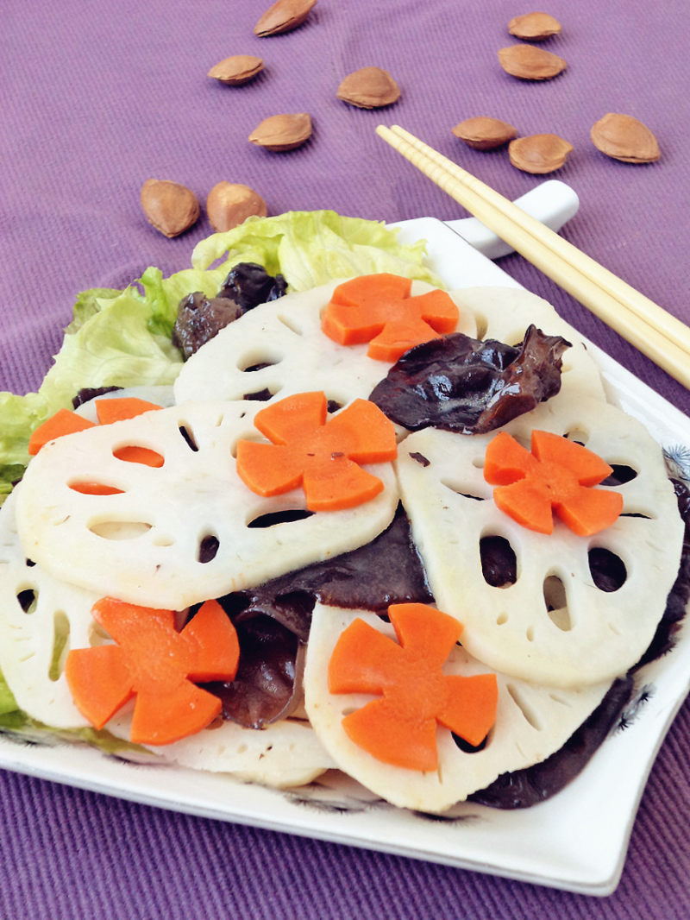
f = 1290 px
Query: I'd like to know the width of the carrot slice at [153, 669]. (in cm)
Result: Just about 3.0 cm.
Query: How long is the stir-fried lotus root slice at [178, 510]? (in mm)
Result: 68 mm or so.
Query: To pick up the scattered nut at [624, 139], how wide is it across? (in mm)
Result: About 14 mm, judging by the image.
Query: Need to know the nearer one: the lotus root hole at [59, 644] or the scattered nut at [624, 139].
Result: The lotus root hole is closer.
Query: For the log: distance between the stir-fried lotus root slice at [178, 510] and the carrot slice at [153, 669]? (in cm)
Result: Approximately 3.0 cm.
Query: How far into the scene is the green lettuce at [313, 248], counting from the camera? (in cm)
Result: About 31.6 cm from the camera.
